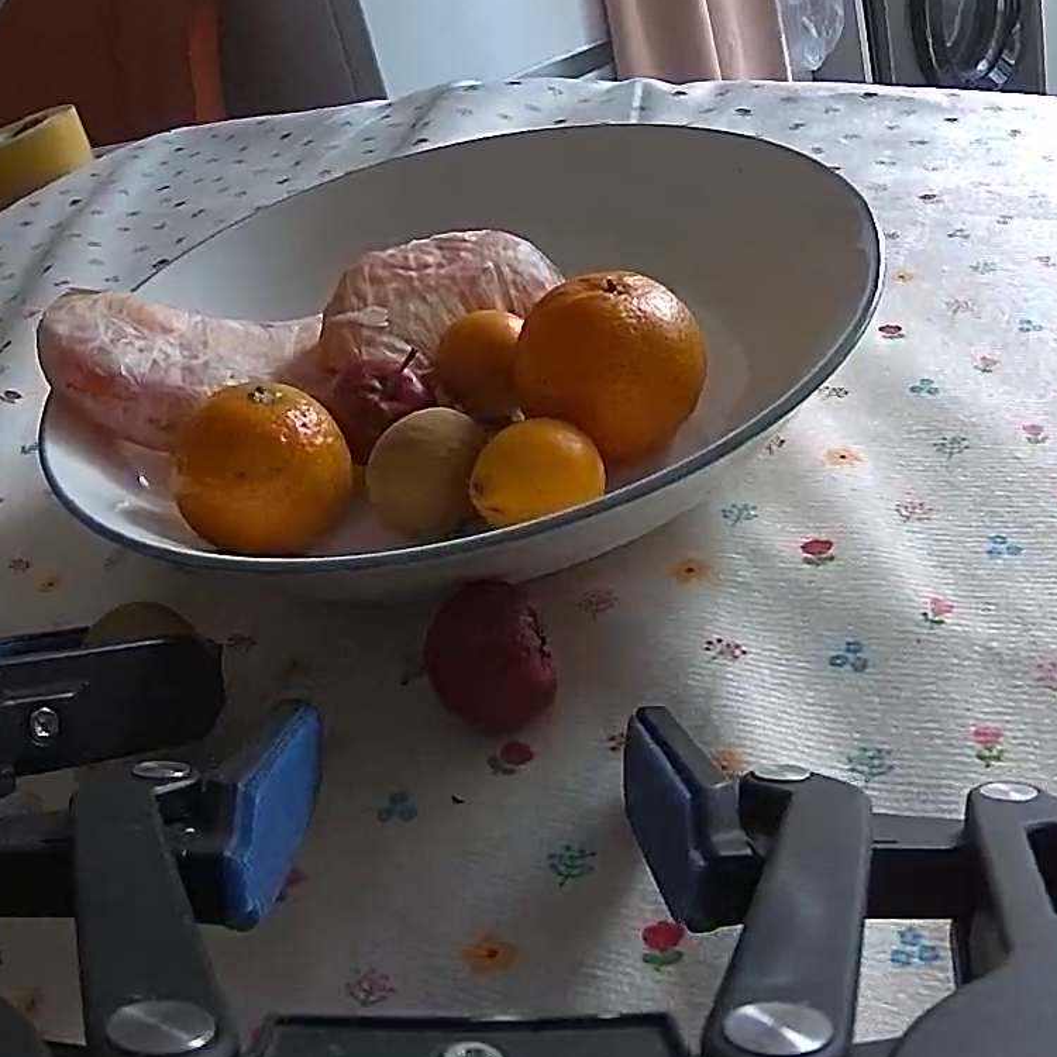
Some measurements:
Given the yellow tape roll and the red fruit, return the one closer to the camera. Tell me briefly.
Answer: The red fruit.
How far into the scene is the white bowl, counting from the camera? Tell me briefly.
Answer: Estimated at 0.278 metres.
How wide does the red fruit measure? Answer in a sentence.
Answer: It's about 0.022 metres across.
